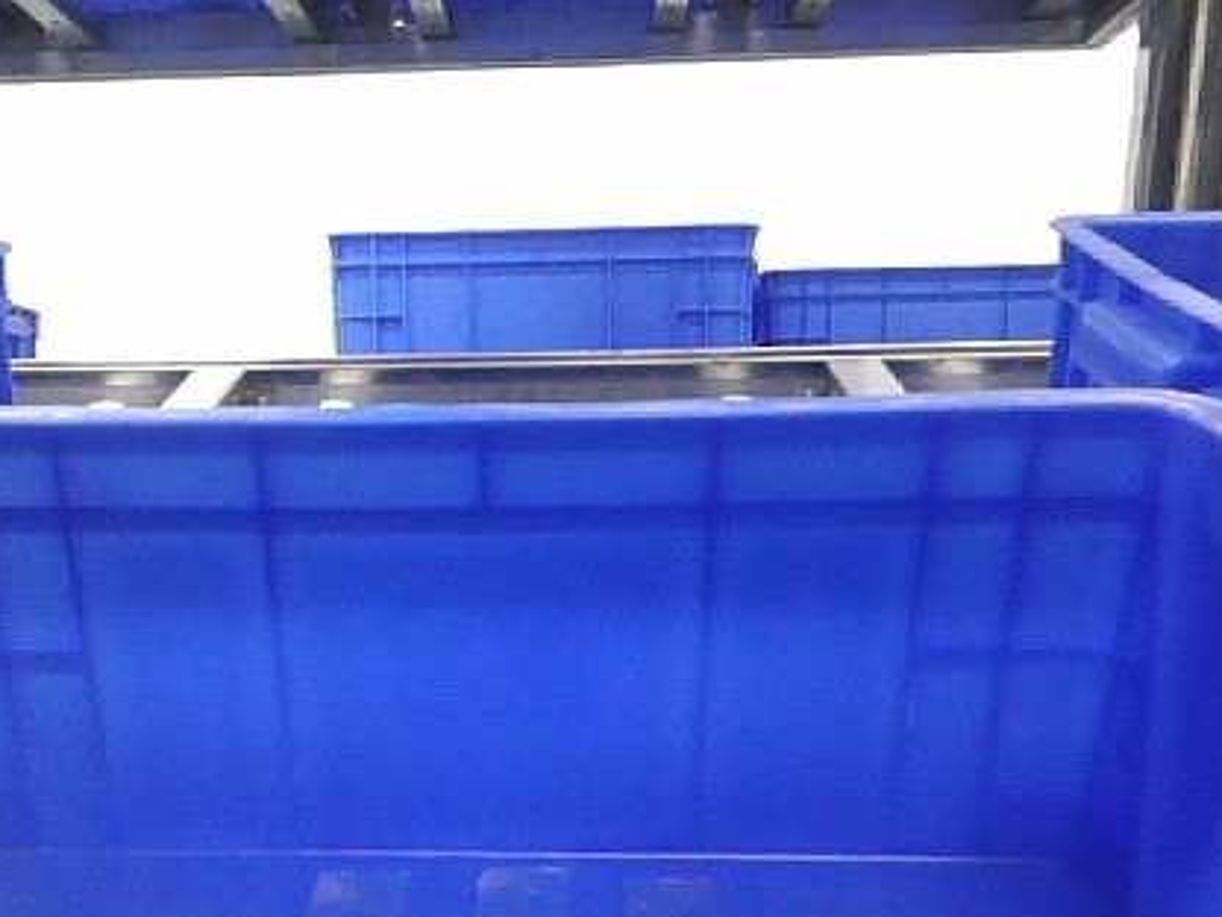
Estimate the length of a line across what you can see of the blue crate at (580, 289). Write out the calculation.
Physical span ≈ 42.1 cm
Edges: (337, 294), (751, 285)
Span in pixels = √((751 − 337)² + (294 − 285)²) = 414 px
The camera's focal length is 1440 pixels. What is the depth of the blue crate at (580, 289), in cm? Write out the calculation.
Distance from the camera = focal length × physical span / span in pixels = 1440 × 42.1 / 414 = 146.4 cm
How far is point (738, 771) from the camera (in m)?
0.483
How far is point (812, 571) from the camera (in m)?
0.451
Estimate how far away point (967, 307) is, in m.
1.770
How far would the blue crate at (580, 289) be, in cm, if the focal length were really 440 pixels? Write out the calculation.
Distance from the camera = focal length × physical span / span in pixels = 440 × 42.1 / 414 = 44.7 cm
